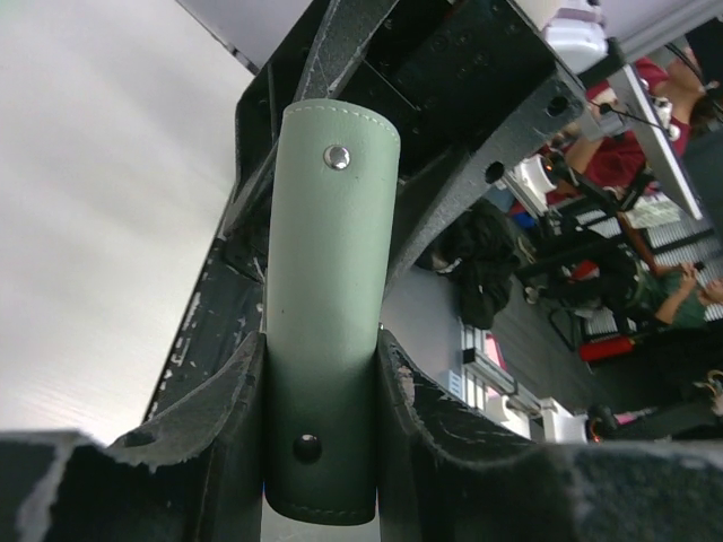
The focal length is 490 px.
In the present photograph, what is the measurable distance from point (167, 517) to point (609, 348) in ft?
15.232

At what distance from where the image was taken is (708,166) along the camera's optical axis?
4.243 metres

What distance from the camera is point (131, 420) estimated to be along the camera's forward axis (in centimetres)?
40.8

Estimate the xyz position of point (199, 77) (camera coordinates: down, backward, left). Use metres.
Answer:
(-0.254, -0.626, 0.213)

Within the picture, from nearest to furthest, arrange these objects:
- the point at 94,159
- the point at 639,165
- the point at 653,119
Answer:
the point at 94,159, the point at 653,119, the point at 639,165

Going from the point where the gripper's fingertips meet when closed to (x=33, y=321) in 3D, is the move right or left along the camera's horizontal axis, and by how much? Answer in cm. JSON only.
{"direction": "left", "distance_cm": 25.3}

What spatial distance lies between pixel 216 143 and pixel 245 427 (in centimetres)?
58.7

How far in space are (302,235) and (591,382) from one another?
14.917 ft

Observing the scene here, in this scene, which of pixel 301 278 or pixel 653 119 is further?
pixel 653 119

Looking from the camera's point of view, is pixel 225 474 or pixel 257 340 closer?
pixel 225 474

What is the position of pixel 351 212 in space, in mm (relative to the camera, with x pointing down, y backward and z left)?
(-15, -123, 3)

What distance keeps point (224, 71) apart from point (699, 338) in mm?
4468

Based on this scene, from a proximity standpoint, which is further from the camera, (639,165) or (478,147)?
(639,165)

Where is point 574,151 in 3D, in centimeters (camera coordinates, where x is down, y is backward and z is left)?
(-37.3, -157.4, -66.3)

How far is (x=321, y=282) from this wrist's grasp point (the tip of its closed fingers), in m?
0.034

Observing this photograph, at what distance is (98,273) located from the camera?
0.431m

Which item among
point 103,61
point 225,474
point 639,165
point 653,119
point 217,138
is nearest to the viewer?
point 225,474

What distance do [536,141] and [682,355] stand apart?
466.1 cm

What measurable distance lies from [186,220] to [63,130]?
0.147 m

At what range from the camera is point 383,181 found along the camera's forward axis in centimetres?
13.0

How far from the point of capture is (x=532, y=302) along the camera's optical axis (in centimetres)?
377.1

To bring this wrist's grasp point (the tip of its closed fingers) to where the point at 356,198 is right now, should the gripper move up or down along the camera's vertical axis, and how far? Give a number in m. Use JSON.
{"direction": "up", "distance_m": 0.037}

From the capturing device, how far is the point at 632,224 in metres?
3.143

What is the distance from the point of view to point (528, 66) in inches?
7.49

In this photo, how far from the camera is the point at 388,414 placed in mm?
83

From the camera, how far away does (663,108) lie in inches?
38.14

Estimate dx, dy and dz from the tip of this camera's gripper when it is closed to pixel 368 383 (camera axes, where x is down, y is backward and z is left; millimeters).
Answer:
(6, 40, -14)
